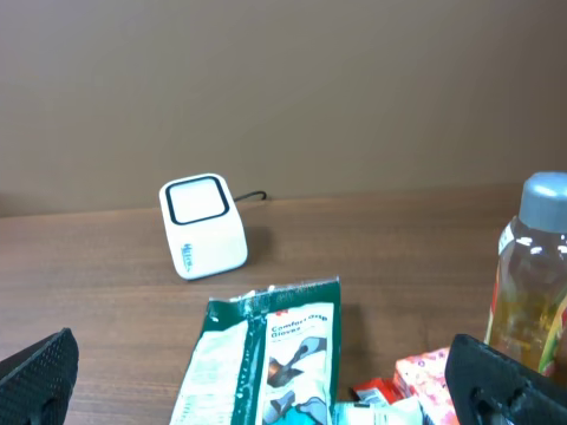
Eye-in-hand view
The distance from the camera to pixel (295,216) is 58.2 cm.
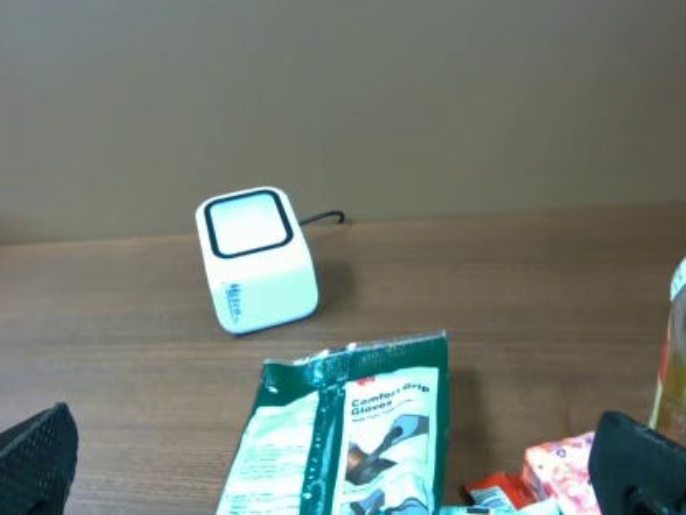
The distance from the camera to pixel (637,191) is 58.9 cm.
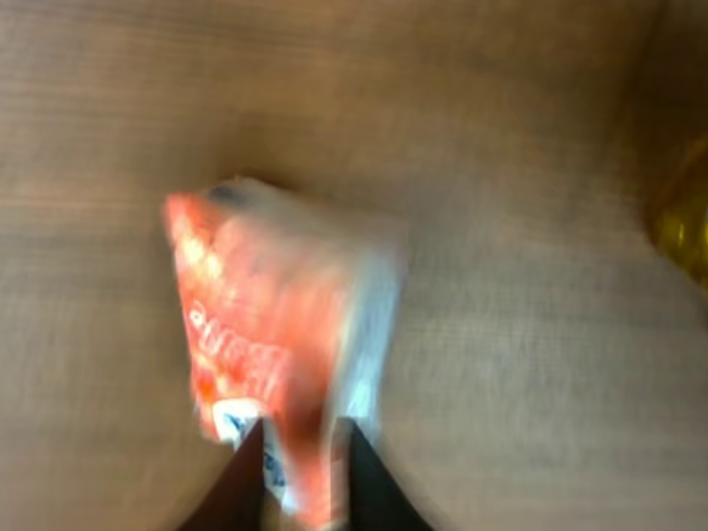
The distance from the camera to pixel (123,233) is 12.4 cm.
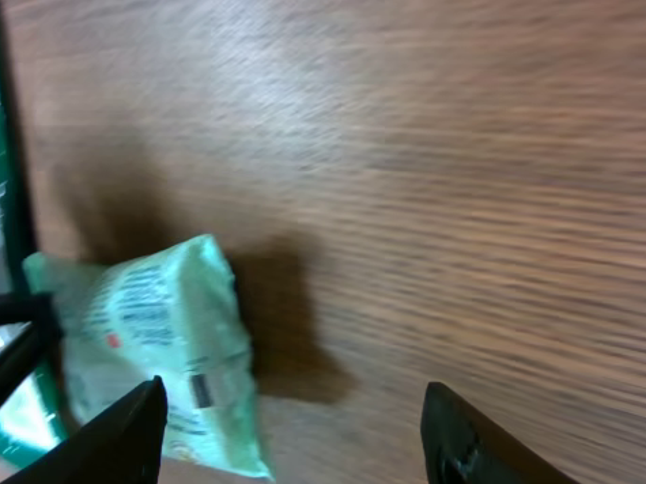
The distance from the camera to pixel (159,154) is 15.9 cm.
